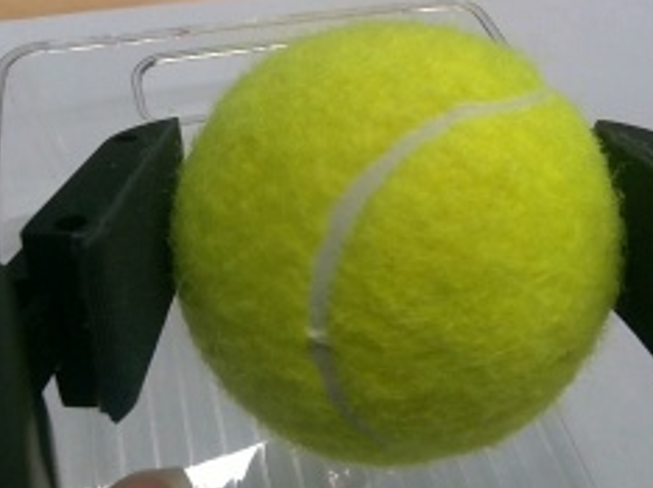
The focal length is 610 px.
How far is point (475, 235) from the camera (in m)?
0.076
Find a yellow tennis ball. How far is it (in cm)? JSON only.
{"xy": [394, 241], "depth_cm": 7.5}
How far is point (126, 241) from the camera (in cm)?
8.3
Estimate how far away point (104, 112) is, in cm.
22.5
